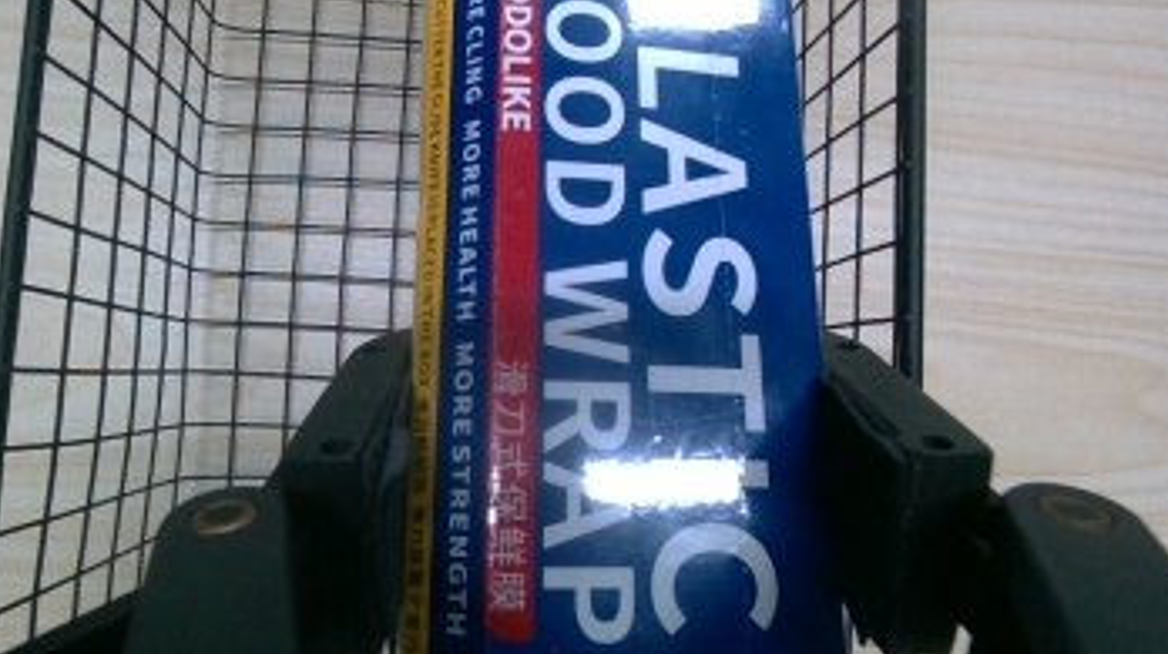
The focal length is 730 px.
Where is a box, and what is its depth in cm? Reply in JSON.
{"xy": [625, 608], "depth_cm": 8.0}
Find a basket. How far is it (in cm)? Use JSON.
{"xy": [216, 199], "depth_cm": 19.1}
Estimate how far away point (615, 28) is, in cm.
9.9
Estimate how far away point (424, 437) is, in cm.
8.6
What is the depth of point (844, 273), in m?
0.21
